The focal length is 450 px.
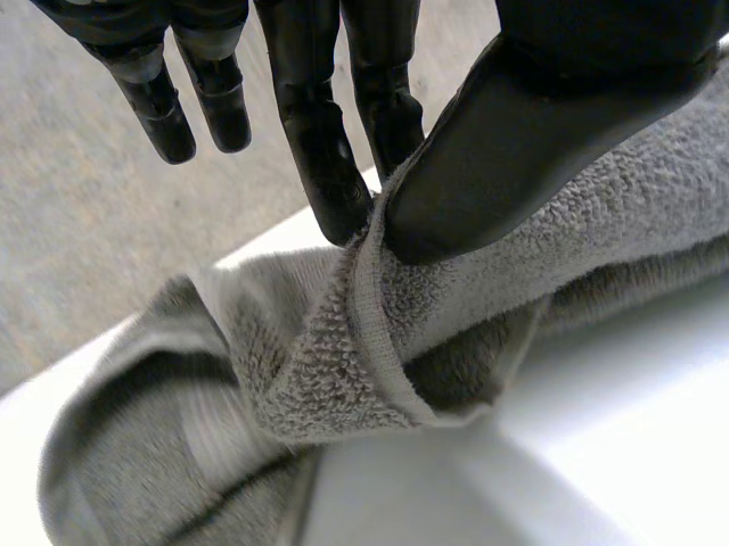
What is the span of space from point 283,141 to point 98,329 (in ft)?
1.217

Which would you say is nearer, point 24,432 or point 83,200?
point 24,432

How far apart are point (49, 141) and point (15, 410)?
326 mm

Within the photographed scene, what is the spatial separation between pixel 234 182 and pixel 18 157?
0.834 feet

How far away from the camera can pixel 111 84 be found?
55.6cm

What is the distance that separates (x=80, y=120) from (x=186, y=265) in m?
0.224

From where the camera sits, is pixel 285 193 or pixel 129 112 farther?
pixel 285 193

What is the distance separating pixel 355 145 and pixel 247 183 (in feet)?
0.594

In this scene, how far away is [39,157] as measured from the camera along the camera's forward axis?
544mm

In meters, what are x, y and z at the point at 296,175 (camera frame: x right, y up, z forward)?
(-0.104, 0.153, 0.678)

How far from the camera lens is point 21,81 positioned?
52.0 centimetres

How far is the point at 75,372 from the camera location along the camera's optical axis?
1.765 ft

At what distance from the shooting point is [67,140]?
0.552m

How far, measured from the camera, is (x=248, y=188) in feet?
2.145

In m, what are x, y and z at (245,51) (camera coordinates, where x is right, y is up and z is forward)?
(-0.165, 0.310, 0.610)

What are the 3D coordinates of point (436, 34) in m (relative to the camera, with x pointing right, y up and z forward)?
(0.115, 0.391, 0.716)

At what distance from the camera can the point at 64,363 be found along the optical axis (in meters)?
0.587

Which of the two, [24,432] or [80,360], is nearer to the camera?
[24,432]

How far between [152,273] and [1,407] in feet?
0.780

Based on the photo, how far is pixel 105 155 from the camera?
1.875 feet

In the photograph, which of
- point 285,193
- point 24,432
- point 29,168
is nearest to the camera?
point 24,432

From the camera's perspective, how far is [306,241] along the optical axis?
1.870ft

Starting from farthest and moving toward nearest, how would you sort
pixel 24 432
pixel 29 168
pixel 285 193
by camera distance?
pixel 285 193 → pixel 29 168 → pixel 24 432
